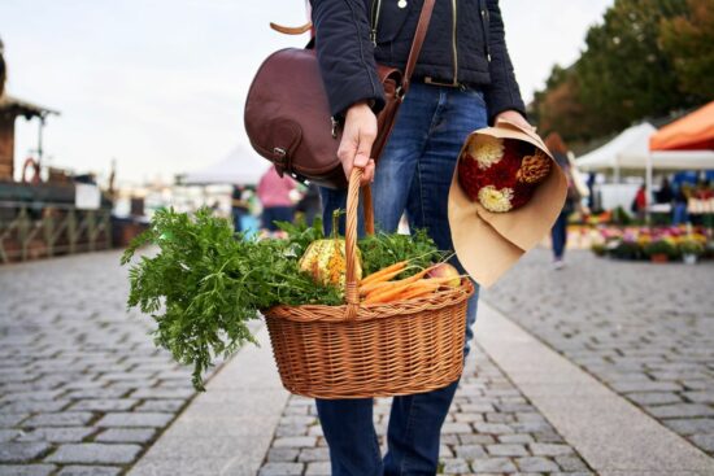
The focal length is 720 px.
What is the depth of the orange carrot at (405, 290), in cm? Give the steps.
Edge pixels: (363, 299), (439, 284)
Real size ≈ 18.2 cm
Size in pixels = √((439 − 363)² + (299 − 284)²) = 77 px
Depth = focal length × real size / size in pixels = 720 × 18.2 / 77 = 170.2 cm
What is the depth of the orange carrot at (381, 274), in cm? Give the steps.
Edge pixels: (360, 283), (408, 264)
Real size ≈ 12.5 cm
Size in pixels = √((408 − 360)² + (283 − 264)²) = 52 px
Depth = focal length × real size / size in pixels = 720 × 12.5 / 52 = 173.1 cm
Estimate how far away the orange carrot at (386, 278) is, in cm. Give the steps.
Edge pixels: (359, 288), (427, 269)
Real size ≈ 16.8 cm
Size in pixels = √((427 − 359)² + (288 − 269)²) = 71 px
Depth = focal length × real size / size in pixels = 720 × 16.8 / 71 = 170.4 cm
